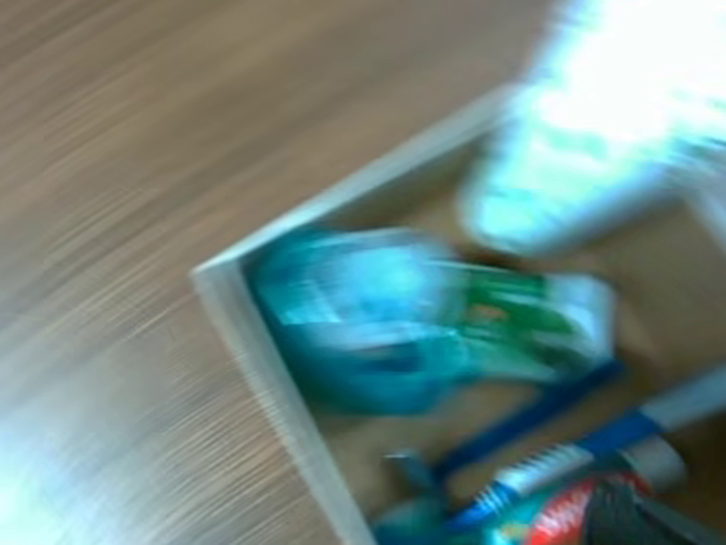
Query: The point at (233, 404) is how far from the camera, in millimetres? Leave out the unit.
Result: 316
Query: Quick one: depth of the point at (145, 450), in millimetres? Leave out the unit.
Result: 307
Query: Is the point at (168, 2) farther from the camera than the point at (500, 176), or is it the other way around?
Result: point at (168, 2)
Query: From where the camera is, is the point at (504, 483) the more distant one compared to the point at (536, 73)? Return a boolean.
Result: false
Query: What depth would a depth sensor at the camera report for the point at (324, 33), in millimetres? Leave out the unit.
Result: 370
